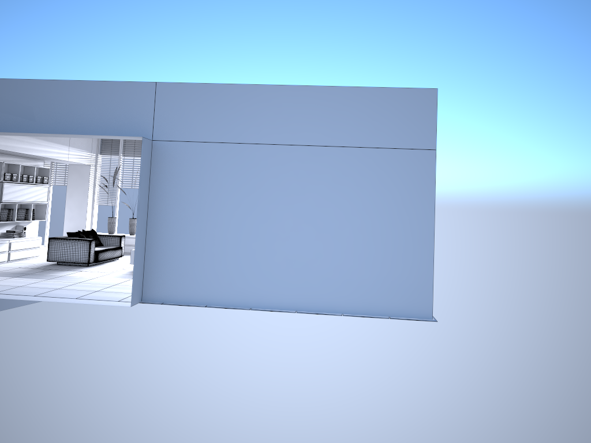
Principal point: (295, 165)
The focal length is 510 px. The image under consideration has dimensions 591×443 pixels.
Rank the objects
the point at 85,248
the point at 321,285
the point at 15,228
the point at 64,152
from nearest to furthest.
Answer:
1. the point at 321,285
2. the point at 85,248
3. the point at 15,228
4. the point at 64,152

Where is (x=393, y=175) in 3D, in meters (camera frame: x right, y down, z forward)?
(1.32, 0.14, 6.80)

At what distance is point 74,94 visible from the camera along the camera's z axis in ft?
23.9

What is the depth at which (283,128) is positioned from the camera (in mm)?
6980

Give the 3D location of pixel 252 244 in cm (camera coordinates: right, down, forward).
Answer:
(-58, 108, 688)

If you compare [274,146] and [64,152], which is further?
[64,152]

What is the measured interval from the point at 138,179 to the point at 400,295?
29.6 ft

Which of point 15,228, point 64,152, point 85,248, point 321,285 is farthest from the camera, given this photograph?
point 64,152

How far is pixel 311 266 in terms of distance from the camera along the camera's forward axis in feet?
22.3

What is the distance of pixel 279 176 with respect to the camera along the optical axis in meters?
6.93

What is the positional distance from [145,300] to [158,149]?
2.07 m

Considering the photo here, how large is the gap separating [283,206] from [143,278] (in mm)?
2166

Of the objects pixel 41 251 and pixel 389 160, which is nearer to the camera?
pixel 389 160

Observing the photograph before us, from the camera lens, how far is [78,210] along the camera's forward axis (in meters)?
13.3

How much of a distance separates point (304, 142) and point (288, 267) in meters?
1.70

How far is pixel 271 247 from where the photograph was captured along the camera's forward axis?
22.5 feet

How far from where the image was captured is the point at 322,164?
689cm

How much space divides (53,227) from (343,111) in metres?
17.0

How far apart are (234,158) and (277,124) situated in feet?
2.50

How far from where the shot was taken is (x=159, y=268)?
22.9ft

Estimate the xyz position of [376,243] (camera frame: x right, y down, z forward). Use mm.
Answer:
(1067, 1044, 6743)

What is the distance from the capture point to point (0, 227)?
10798 mm
